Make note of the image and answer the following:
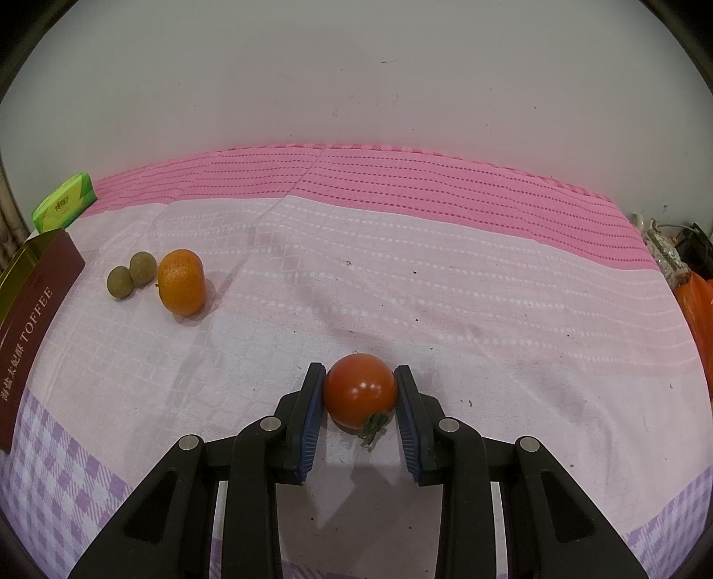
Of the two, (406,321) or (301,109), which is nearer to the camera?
(406,321)

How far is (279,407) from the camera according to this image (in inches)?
3.55

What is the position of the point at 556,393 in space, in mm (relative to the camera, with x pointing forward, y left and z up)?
(119, -113, -53)

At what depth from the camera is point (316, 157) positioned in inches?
11.53

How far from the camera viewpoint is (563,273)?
18.4 cm

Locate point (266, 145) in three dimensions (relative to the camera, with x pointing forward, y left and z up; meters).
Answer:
(0.328, 0.127, 0.218)

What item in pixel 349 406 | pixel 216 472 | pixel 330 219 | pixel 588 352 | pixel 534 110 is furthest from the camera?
pixel 534 110

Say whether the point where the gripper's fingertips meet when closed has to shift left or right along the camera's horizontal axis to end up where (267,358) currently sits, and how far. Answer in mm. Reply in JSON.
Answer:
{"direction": "left", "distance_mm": 46}

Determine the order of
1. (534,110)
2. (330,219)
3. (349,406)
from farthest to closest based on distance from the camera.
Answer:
(534,110), (330,219), (349,406)

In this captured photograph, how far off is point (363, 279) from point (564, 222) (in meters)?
0.25

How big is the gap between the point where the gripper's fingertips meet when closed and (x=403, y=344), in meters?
0.03

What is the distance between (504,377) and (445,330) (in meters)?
0.04

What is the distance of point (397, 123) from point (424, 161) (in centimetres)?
6.5

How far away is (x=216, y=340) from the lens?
0.447 ft

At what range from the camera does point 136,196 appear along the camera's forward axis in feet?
0.88

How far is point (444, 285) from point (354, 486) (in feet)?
0.42

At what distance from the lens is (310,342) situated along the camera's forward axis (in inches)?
5.45

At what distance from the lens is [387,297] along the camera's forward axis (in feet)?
0.52

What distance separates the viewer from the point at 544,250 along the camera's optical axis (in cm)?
20.1

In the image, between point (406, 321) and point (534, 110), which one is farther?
point (534, 110)

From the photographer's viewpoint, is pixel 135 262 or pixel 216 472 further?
pixel 135 262

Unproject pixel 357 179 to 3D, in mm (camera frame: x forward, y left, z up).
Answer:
(256, -1, 121)

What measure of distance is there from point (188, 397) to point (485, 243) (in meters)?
0.23

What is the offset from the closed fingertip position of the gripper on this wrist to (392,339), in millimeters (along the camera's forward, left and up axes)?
(13, -17, 16)

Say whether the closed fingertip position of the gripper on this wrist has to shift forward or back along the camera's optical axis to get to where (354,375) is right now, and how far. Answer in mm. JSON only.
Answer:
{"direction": "back", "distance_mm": 27}

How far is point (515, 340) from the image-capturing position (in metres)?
0.14

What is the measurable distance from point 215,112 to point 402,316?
1.270 ft
